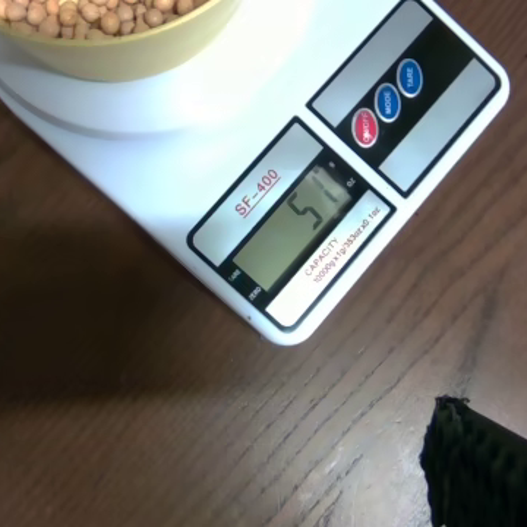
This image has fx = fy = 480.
Does the end effector need a leftward or rightward shift to align with the bowl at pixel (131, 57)? Tell me briefly. Should be left.
how far to the scale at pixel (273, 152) from the fingertips
I need it in cm. Tell me briefly. Roughly 12.3 centimetres.
How far is the display from the end effector fingertips? I need it in cm. Tell me briefly. 11.7 centimetres, roughly.
From the camera, how far is the bowl? I need it in cm. Tell me briefly. 15.1 centimetres or so.
In the wrist image, what vertical offset does the bowl have from the end effector's pointing axis? I need it in cm. Tell me briefly. Around 6.5 centimetres up, I think.
